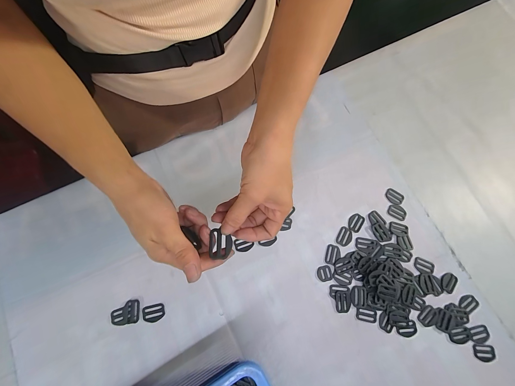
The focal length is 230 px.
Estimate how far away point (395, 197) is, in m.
0.422
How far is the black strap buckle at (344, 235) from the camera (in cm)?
39.9
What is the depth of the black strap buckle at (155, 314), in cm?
35.3
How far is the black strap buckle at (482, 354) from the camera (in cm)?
35.5
